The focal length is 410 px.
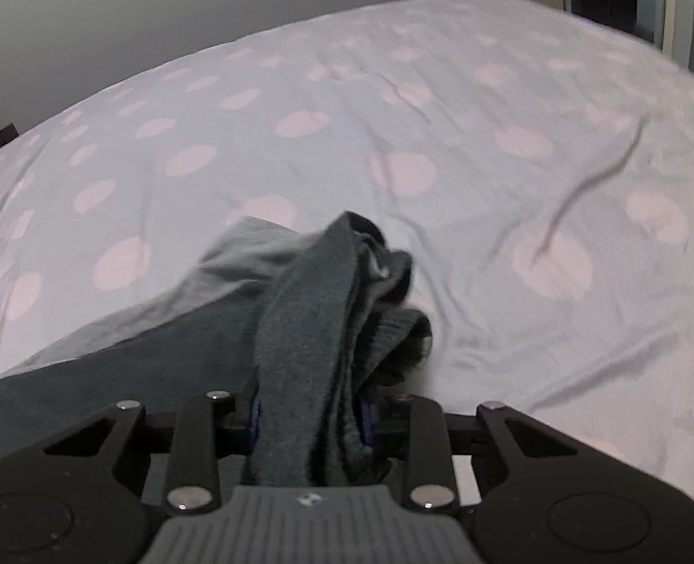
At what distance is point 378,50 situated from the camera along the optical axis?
0.662 m

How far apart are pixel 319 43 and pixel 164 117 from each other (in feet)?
1.169

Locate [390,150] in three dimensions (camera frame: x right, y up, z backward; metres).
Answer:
(0.047, 0.138, -0.421)

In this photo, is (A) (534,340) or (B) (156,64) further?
(B) (156,64)

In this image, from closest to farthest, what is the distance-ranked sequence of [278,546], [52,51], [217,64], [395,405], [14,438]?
[278,546] < [395,405] < [14,438] < [217,64] < [52,51]

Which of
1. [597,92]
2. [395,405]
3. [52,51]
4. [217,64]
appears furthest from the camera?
[52,51]

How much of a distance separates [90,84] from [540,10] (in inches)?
71.95

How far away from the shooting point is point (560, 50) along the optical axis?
0.589 meters

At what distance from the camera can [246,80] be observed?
2.179ft

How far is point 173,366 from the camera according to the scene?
0.764ft

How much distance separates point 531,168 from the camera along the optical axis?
1.201 feet

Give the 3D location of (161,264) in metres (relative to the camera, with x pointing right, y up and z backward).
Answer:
(-0.171, 0.016, -0.358)

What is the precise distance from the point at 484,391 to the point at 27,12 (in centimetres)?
214.9

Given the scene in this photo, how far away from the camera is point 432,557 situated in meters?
0.045

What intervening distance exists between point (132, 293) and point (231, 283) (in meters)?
0.115

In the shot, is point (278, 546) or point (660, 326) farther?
point (660, 326)

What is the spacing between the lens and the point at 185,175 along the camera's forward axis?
1.517ft

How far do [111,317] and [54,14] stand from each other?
184.6cm

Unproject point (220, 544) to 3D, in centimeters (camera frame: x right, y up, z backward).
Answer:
(-1.6, -3.5, -4.5)

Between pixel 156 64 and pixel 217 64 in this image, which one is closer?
pixel 217 64

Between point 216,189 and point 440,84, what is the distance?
33.9cm

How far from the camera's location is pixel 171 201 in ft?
1.403

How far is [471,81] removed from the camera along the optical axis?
0.517m
